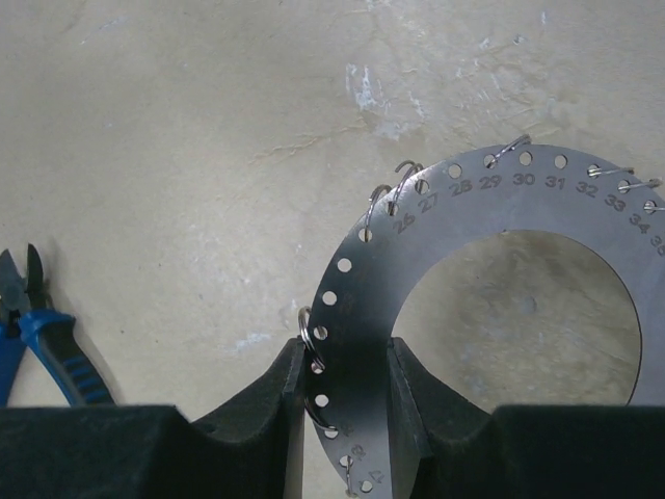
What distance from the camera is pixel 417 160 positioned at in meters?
0.204

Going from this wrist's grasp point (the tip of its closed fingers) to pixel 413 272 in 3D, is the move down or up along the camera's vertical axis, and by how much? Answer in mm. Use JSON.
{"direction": "up", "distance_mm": 21}

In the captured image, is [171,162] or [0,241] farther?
[0,241]

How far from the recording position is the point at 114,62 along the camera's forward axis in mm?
267

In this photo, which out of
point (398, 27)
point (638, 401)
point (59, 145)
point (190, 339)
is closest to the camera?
point (638, 401)

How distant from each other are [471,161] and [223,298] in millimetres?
147

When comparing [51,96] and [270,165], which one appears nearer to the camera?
[270,165]

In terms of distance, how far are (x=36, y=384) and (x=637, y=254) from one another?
12.34 inches

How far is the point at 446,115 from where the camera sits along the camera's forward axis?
20.0cm

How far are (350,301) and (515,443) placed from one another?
0.332 feet

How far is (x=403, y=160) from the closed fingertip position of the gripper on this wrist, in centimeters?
9.3

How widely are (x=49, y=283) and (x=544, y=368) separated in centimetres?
27.3

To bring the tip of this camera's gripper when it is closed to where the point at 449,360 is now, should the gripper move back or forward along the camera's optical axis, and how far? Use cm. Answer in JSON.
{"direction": "forward", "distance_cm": 4.6}

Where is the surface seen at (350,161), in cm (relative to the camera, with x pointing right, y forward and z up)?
(0.9, 21.4, 4.1)

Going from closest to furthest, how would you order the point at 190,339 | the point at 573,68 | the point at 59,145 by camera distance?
the point at 573,68 → the point at 190,339 → the point at 59,145

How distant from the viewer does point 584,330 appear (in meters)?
0.176

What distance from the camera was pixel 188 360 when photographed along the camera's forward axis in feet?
0.780

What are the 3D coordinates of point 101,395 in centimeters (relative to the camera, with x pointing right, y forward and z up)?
(-12.4, 24.5, -7.8)

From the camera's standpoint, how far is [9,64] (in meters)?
0.296

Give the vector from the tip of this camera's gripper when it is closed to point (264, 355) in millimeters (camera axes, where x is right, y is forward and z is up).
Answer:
(-39, 76, -24)

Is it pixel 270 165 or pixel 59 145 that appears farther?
pixel 59 145

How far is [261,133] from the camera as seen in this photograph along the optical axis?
231 mm

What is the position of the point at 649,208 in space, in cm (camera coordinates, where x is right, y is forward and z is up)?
(10.1, 13.8, 1.3)

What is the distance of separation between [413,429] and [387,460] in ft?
0.248

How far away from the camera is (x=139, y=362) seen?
248 mm

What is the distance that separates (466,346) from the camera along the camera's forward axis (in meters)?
0.191

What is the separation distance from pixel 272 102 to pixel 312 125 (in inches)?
1.01
